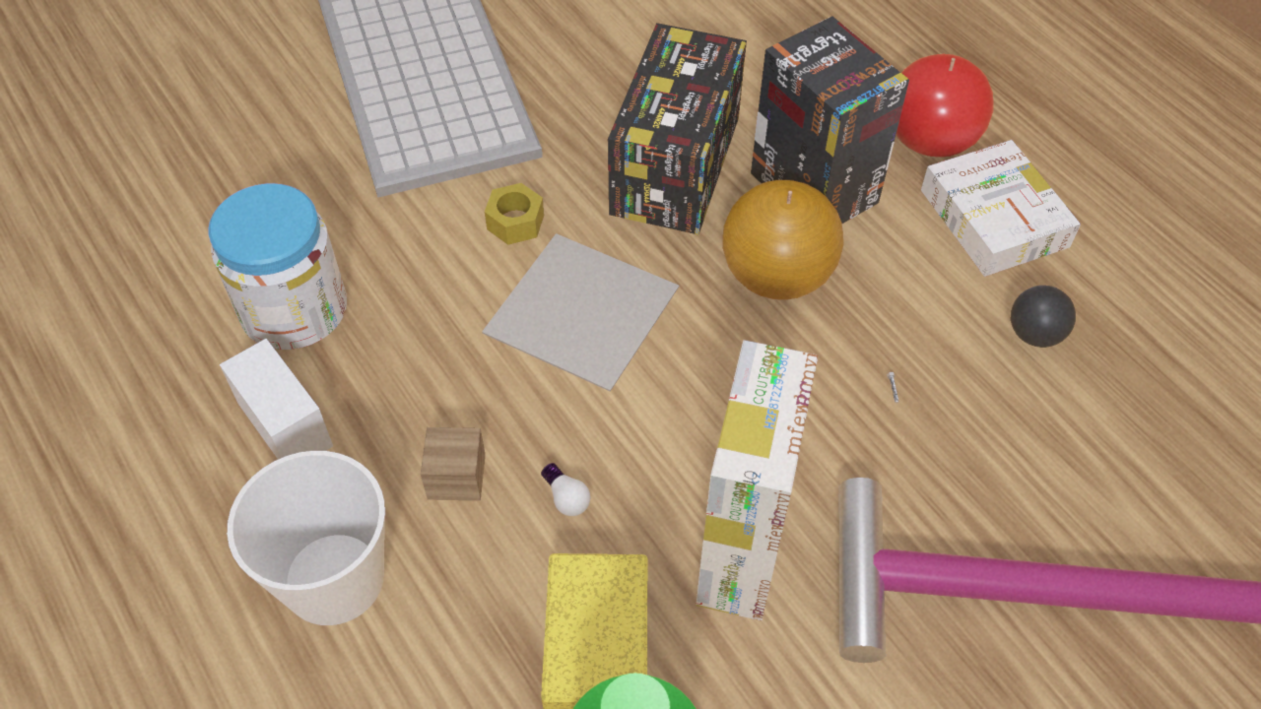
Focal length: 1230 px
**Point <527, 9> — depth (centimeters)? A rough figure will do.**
106

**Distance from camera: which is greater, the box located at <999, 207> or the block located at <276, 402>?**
box

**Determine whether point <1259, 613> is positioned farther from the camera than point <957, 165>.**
nope

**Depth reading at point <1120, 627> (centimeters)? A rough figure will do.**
74

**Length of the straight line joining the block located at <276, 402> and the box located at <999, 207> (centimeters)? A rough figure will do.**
52

